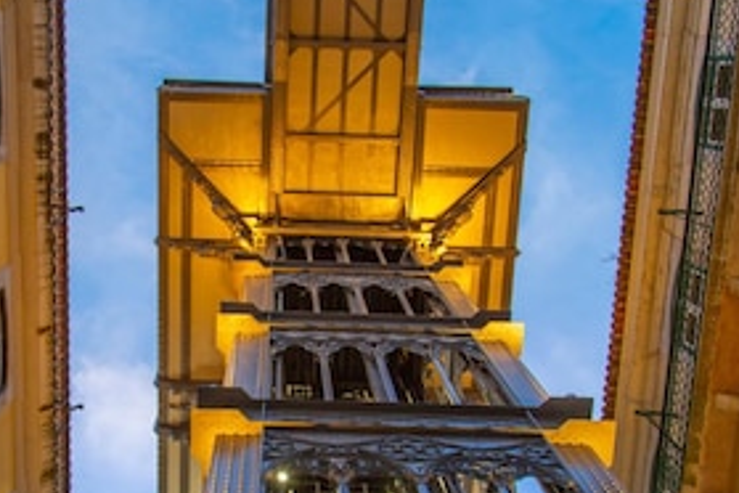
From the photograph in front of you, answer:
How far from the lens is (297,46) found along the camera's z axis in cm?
2251

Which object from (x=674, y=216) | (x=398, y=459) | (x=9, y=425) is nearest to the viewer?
(x=398, y=459)

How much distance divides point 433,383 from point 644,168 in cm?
566

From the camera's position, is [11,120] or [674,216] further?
[674,216]

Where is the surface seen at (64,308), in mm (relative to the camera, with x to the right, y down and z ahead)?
(-5010, 1015, 16230)

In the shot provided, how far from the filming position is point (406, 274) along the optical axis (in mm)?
19809

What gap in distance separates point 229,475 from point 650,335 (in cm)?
1047

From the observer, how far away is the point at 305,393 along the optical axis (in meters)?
19.0

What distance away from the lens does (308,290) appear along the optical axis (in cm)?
1949

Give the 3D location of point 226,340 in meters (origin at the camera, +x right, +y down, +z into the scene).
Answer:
(-2.34, 1.54, 16.30)

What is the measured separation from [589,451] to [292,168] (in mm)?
12690

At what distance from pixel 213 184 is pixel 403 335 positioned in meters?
7.94

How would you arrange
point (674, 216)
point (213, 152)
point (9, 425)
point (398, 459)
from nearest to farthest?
point (398, 459) < point (9, 425) < point (674, 216) < point (213, 152)

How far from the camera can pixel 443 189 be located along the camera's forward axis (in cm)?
2365

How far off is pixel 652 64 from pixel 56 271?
444 inches

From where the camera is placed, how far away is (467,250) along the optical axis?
23824 millimetres

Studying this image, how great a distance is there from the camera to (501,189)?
78.4 feet

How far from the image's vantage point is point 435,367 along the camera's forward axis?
1539 centimetres

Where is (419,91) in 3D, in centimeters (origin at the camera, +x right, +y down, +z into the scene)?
(108, -341, 2339)

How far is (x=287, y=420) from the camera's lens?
1193 cm

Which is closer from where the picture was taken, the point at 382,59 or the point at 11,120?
the point at 11,120

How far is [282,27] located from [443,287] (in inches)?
275
